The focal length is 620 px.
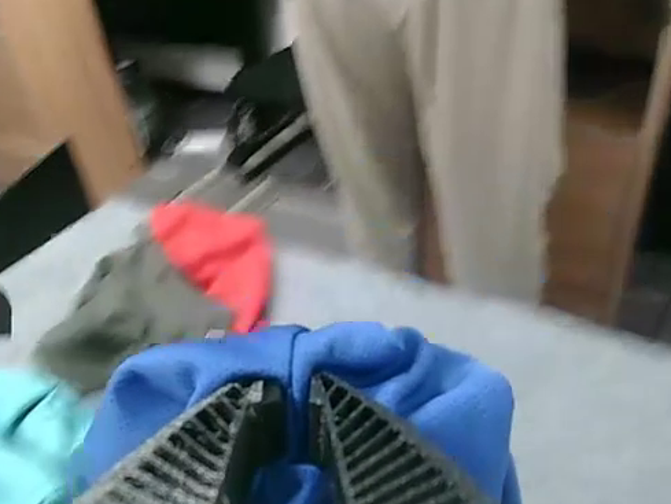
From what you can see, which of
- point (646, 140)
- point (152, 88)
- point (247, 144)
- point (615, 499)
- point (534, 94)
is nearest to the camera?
point (615, 499)

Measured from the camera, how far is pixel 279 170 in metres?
2.047

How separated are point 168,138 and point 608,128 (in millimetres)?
1743

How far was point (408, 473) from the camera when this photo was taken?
0.095 m

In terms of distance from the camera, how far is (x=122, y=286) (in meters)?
0.576

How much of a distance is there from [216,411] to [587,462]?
386 mm

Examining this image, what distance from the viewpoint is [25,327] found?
64.0 cm

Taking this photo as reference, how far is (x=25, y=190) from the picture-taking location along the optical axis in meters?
1.263

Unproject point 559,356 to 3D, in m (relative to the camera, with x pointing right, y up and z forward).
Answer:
(0.178, -0.083, 0.497)

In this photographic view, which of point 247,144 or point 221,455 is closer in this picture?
point 221,455

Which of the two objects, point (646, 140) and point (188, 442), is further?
point (646, 140)

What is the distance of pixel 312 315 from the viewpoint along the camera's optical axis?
57.9 centimetres

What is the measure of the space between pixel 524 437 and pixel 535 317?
0.386 feet

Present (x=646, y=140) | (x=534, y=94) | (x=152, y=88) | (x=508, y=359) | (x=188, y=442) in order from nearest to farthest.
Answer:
(x=188, y=442) → (x=508, y=359) → (x=534, y=94) → (x=646, y=140) → (x=152, y=88)

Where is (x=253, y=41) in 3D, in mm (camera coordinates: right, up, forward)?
(-313, 796, 2388)

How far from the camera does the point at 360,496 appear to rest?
9.3cm

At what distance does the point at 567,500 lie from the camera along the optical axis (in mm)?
410

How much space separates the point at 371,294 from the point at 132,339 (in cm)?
21.8

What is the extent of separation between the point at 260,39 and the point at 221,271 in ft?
6.461

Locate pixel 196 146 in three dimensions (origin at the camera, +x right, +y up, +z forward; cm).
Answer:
(-50.8, 38.7, 229.2)

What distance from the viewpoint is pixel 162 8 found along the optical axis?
7.962 ft

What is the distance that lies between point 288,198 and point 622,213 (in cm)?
104.4

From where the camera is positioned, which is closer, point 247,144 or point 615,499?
point 615,499
